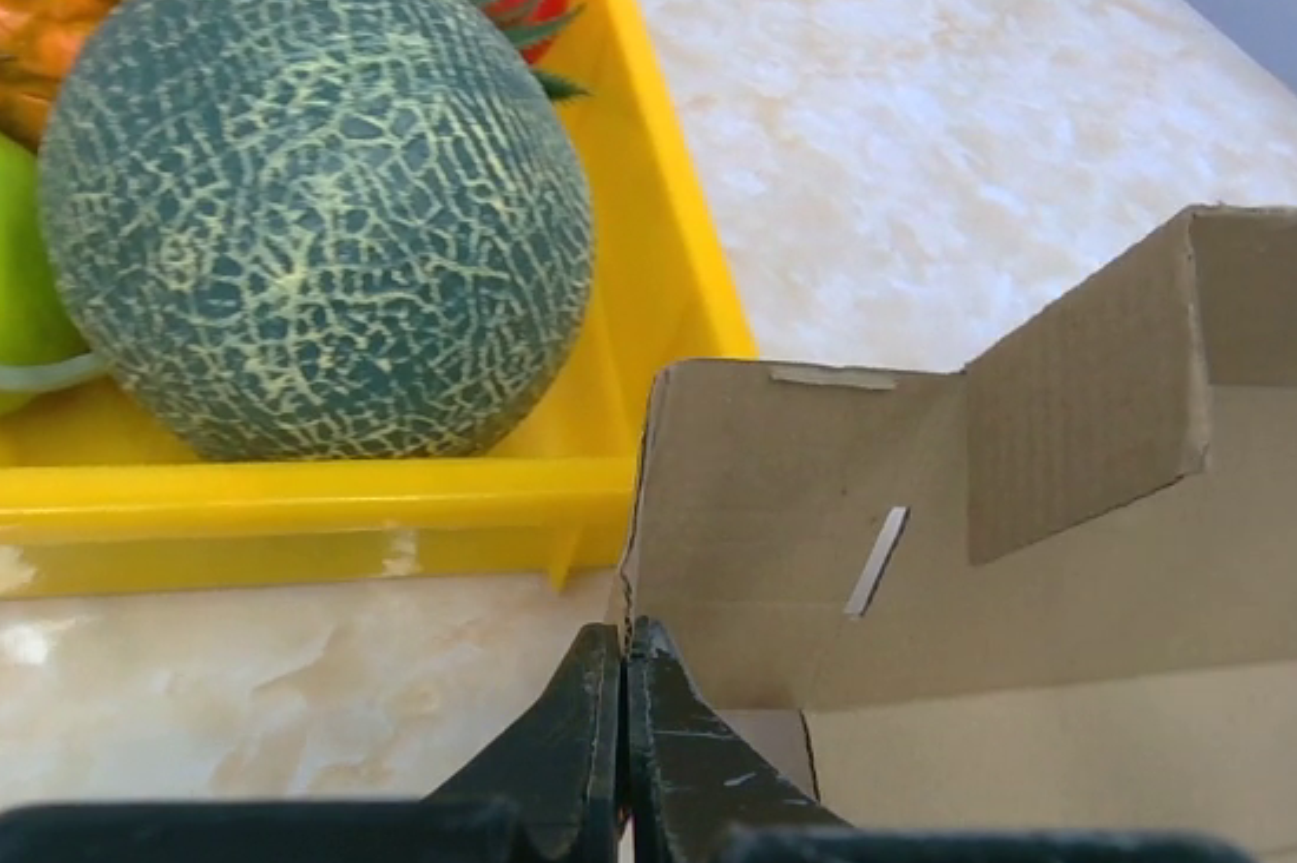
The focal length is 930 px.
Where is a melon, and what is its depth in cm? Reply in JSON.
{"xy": [312, 185], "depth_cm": 15.9}
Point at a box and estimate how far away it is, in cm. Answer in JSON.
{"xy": [1041, 585], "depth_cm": 22.2}
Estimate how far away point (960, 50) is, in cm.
48.0
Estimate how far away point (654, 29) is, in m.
0.42
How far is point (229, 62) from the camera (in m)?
0.16
